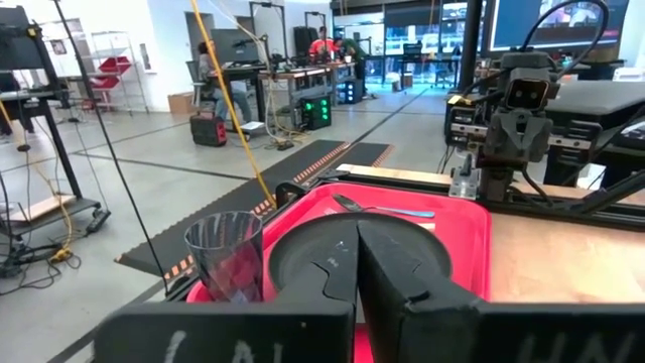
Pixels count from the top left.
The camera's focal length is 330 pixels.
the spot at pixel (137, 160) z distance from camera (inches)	164.5
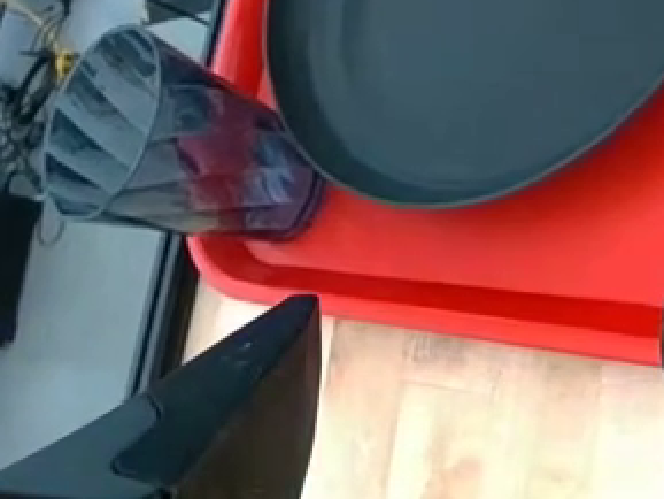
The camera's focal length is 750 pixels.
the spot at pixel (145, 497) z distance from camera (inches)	2.3
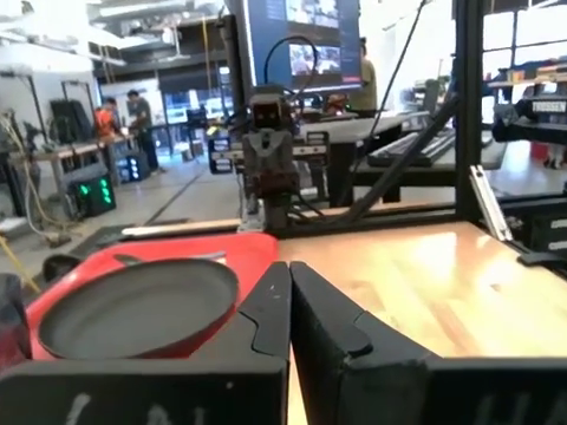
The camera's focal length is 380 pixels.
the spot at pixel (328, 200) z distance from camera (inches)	39.2
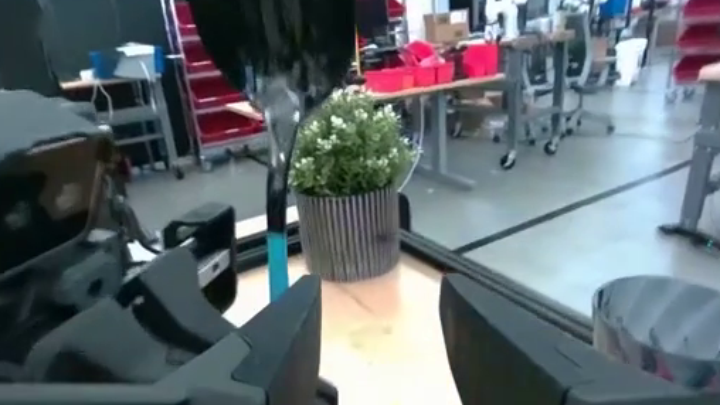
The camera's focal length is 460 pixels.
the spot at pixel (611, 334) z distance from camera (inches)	11.1
